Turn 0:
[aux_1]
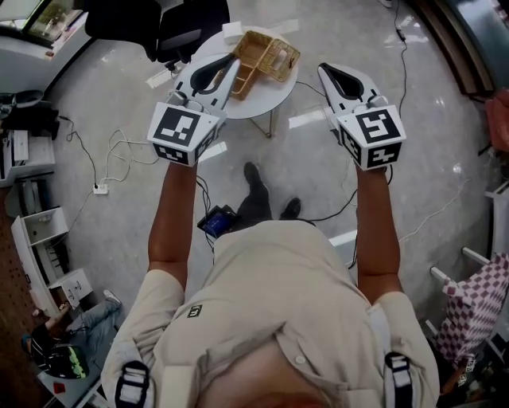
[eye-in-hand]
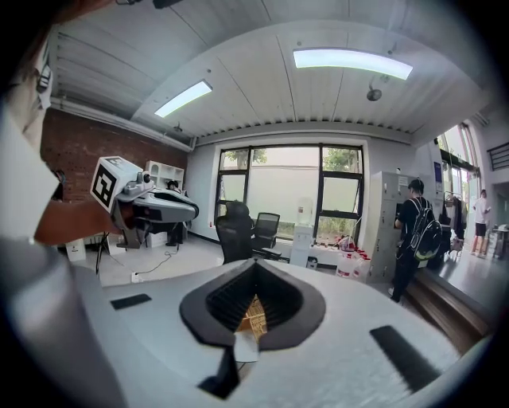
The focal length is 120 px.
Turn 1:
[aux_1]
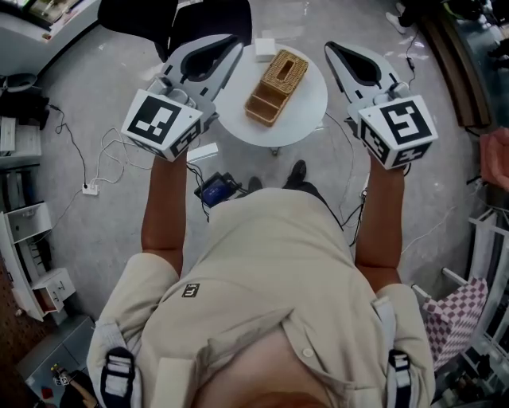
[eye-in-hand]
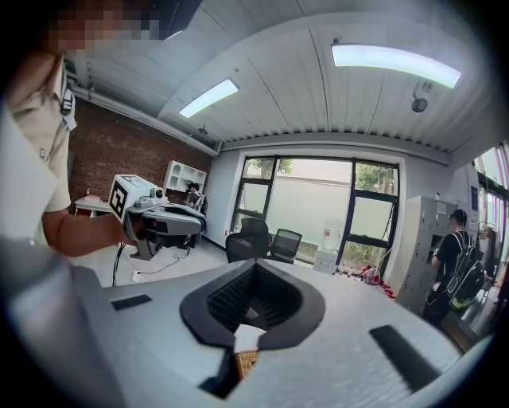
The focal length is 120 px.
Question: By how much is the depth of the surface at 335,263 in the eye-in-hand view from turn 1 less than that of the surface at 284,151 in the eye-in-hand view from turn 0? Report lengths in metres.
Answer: 0.96 m

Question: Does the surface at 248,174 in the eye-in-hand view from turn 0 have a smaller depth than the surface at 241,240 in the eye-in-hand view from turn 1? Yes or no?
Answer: No

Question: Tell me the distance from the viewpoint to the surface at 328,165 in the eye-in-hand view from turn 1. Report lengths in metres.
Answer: 2.29 m

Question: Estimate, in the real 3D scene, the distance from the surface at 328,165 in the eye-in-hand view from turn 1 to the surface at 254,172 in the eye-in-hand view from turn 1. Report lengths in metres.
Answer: 1.84 m

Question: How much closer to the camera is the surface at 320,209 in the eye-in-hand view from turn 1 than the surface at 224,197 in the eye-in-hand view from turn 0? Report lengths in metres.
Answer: 1.10 m

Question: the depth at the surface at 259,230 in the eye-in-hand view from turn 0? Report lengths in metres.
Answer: 2.42 m

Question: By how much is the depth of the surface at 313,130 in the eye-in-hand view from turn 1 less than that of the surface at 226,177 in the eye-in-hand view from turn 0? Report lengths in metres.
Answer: 1.32 m

